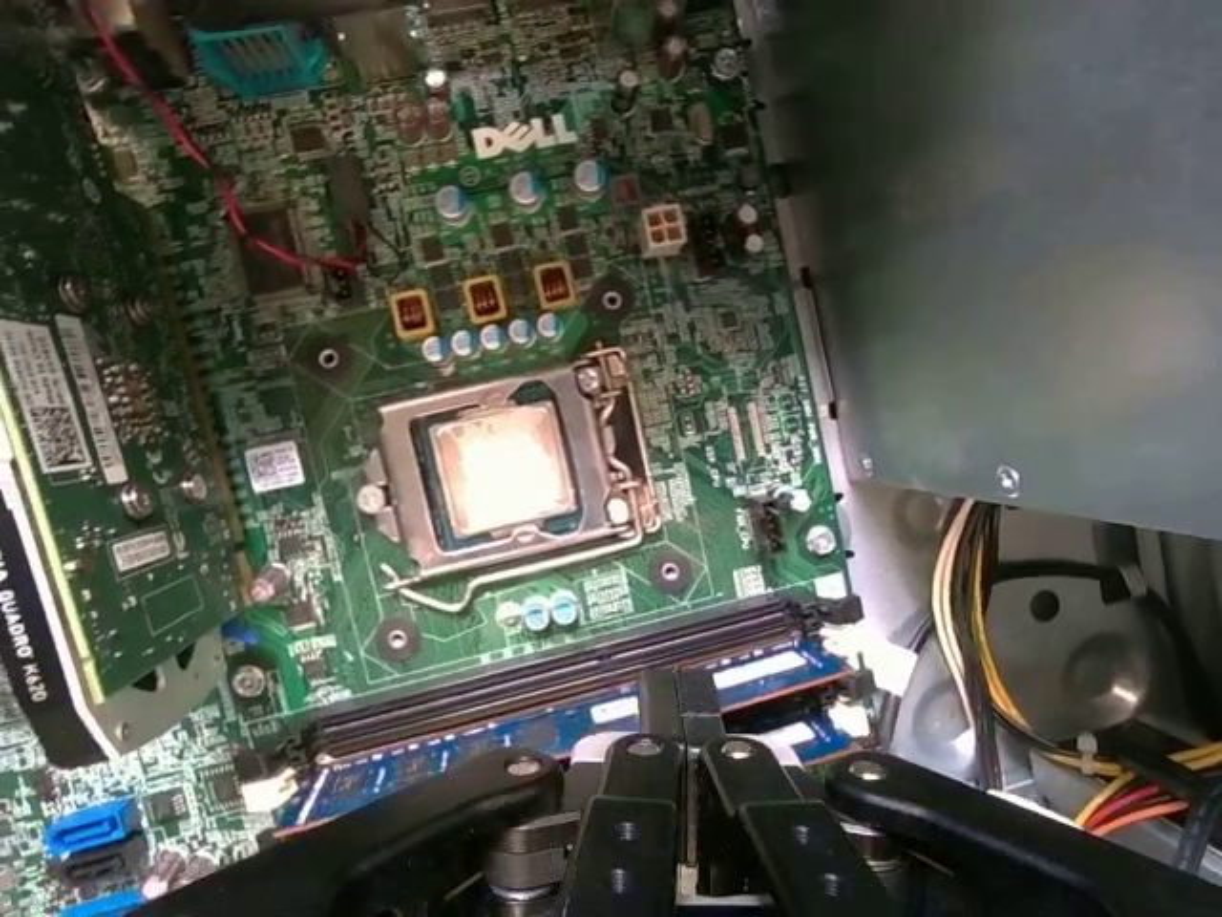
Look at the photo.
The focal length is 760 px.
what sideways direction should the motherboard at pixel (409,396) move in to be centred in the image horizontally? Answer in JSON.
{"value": "right"}

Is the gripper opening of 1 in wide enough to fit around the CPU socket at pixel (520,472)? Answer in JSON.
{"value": false}

